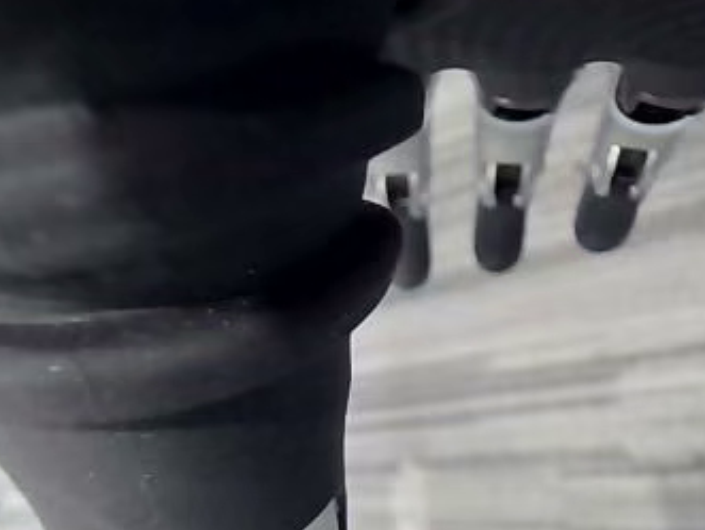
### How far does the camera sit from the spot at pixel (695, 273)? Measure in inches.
21.8 in

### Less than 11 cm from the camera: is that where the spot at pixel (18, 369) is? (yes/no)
Yes

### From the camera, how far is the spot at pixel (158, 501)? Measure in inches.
2.5 in

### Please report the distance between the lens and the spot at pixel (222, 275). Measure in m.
0.054 m

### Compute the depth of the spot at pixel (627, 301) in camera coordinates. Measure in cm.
59.5 cm

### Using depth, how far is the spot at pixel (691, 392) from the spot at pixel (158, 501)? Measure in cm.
58.9 cm

